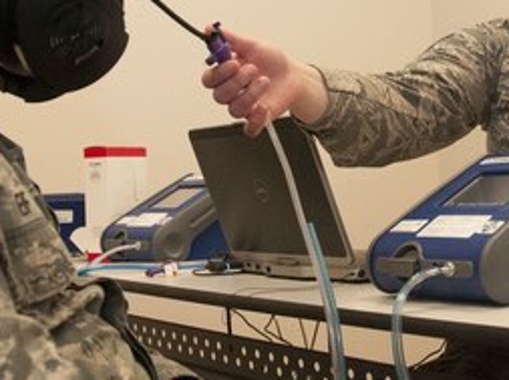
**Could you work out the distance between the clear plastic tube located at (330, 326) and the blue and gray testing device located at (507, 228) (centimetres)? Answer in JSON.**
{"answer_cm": 22}

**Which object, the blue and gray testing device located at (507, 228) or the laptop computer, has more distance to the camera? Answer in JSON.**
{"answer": "laptop computer"}

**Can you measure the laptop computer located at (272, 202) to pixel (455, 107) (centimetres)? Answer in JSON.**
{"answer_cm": 37}

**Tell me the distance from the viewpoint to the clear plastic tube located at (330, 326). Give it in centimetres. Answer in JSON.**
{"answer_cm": 139}

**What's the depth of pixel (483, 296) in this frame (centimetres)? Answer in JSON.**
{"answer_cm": 137}

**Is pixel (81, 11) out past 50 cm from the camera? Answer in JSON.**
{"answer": true}

